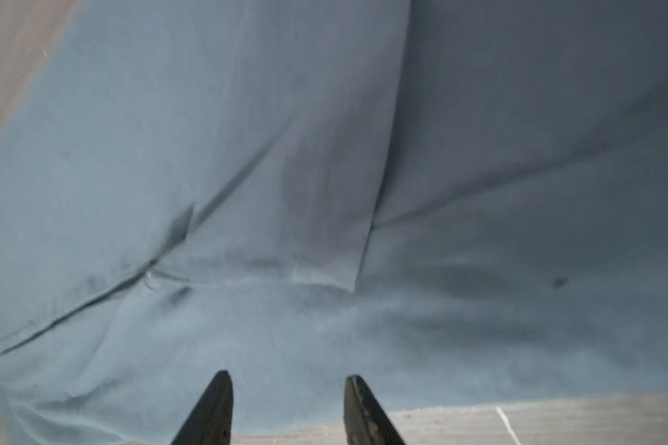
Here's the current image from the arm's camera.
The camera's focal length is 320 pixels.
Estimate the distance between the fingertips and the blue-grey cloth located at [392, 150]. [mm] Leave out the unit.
85

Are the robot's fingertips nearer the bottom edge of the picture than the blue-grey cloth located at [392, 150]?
yes

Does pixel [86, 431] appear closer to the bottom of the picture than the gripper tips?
yes

